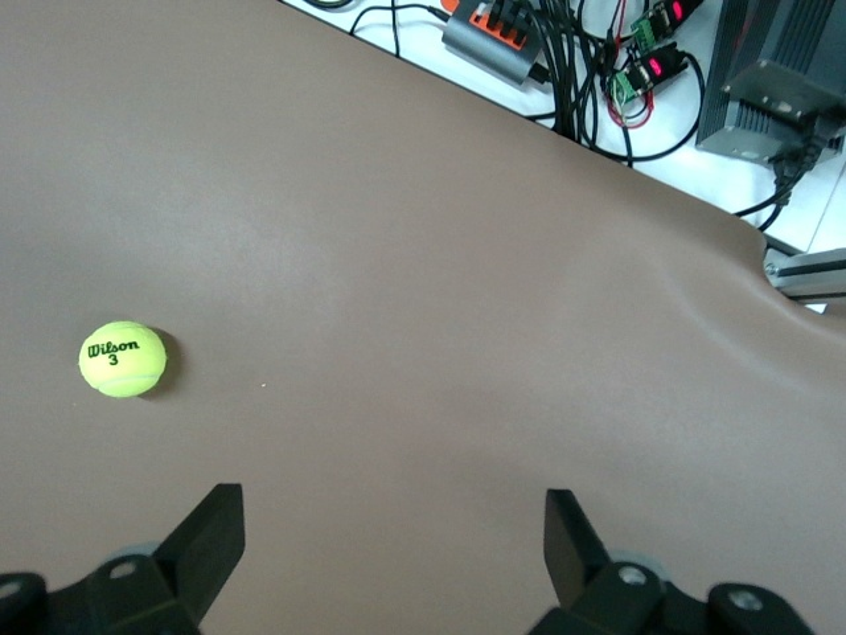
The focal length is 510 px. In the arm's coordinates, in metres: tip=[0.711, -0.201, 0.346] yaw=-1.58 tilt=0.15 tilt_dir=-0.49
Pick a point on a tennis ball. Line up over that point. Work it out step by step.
Tennis ball: at (122, 356)
Where the gripper would land: (394, 400)
Gap right in the picture: about -0.234 m
Gap up in the picture: about 0.049 m
Picture right, in the arm's axes = (cos(yaw), sin(yaw)) = (cos(-1.58), sin(-1.58)) = (-0.009, -1.000)
Picture up, in the arm's axes = (-sin(yaw), cos(yaw)) = (1.000, -0.009)
Move = gap right * picture right + gap up * picture up = -0.234 * (-0.009, -1.000) + 0.049 * (1.000, -0.009) = (0.051, 0.234) m
New position = tip + move = (0.711, -0.201) + (0.051, 0.234) = (0.762, 0.033) m
Distance to move = sqrt(0.051^2 + 0.234^2) = 0.239 m
Lined up already (within 0.02 m)? 0.239 >= 0.02, so no
